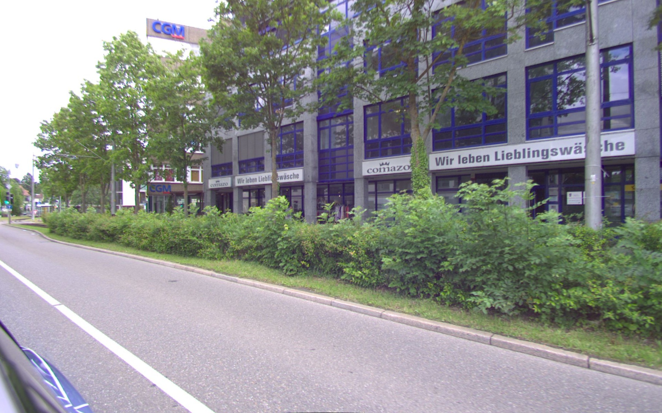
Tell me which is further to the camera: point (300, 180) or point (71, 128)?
point (71, 128)

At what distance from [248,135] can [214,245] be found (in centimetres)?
1632

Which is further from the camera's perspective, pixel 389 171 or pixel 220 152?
pixel 220 152

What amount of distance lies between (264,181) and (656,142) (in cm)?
1886

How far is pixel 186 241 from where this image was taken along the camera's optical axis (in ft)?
33.6

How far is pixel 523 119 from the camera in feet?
43.1

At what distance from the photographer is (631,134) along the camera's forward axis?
1096 cm

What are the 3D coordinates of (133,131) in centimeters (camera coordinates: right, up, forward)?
(-1543, 571, 2757)

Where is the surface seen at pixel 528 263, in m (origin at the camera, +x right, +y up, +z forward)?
(2.60, -0.73, 4.43)

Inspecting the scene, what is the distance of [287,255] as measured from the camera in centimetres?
738

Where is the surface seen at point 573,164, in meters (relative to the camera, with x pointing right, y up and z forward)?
(9.73, 1.56, 13.50)

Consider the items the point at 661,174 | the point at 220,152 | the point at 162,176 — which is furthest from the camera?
the point at 162,176

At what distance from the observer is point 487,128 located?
46.3 feet

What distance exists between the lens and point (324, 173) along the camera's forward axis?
2058 centimetres

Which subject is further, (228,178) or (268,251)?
(228,178)

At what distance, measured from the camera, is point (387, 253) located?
576cm

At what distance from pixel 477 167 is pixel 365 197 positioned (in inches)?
229

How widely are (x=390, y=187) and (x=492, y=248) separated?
626 inches

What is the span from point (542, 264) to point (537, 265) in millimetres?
226

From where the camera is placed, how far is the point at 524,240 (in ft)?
15.3

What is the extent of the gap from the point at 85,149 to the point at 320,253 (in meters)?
33.7

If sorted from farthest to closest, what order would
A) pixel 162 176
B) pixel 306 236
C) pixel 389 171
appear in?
pixel 162 176 → pixel 389 171 → pixel 306 236

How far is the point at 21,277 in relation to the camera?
7.72 meters
